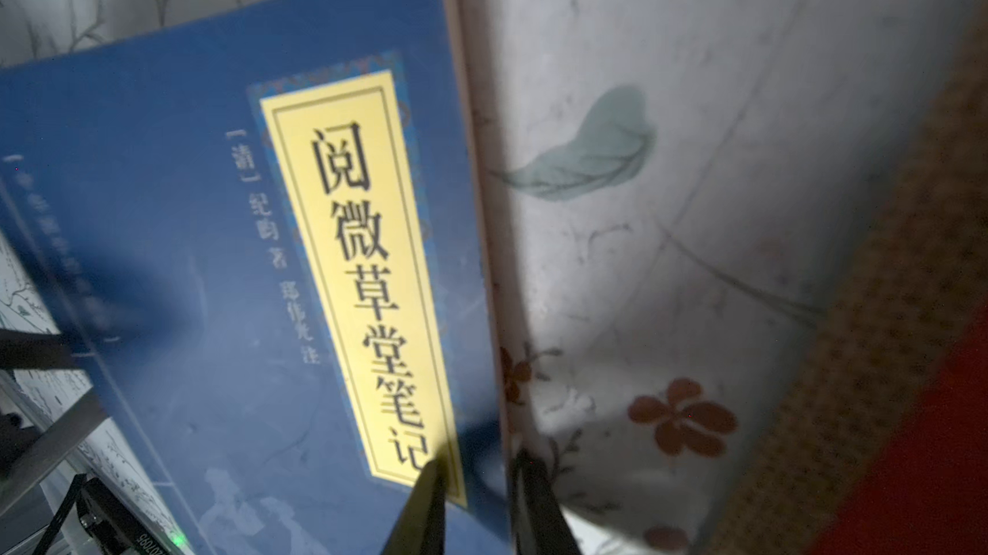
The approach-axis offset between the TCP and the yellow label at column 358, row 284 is 11 mm.
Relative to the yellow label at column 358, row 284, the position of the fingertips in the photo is lower.
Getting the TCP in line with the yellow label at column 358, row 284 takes 29 mm to the left and 46 mm up.
